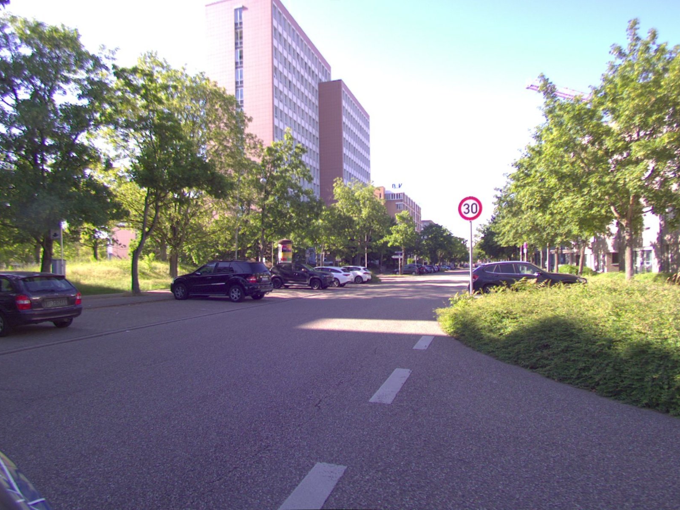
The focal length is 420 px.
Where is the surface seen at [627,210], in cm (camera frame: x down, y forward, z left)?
(-185, 1818, -1227)

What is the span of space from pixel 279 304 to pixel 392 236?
4515 cm

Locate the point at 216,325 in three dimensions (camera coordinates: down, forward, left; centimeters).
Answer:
(185, 1146, 335)

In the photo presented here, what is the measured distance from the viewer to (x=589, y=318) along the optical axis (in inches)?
250

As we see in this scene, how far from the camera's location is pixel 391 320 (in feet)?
38.7

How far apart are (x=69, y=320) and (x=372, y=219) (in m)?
28.4

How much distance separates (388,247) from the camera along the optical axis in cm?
6726

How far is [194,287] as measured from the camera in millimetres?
18435

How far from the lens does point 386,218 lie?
40638 millimetres

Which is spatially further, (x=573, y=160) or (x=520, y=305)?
(x=573, y=160)

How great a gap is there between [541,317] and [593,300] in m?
1.57

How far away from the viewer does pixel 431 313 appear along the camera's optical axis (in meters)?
13.5

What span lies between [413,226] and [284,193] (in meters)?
34.9

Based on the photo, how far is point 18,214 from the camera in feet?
55.9

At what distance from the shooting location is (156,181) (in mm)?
17599

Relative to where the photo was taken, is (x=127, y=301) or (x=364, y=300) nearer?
(x=127, y=301)

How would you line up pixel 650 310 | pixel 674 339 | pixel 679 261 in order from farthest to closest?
pixel 679 261
pixel 650 310
pixel 674 339

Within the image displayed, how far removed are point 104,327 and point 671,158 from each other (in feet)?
60.1

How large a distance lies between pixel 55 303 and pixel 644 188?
1872 cm

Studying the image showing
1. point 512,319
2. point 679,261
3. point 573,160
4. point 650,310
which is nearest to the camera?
point 650,310

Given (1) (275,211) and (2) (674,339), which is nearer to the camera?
(2) (674,339)

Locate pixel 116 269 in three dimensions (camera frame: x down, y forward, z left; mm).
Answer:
(978, 30316, 15998)

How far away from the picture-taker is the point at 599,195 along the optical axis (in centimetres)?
1590
